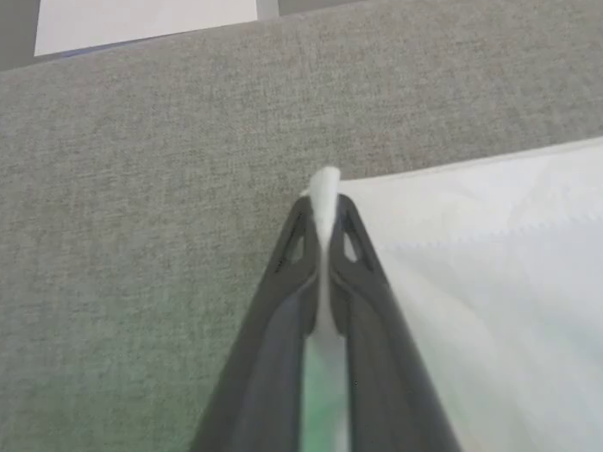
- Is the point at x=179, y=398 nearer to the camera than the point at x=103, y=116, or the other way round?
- The point at x=179, y=398
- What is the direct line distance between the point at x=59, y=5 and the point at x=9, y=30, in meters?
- 0.252m
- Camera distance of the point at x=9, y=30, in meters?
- 0.557m
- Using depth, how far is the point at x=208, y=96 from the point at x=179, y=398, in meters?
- 0.080m
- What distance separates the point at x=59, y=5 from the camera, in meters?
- 0.383m
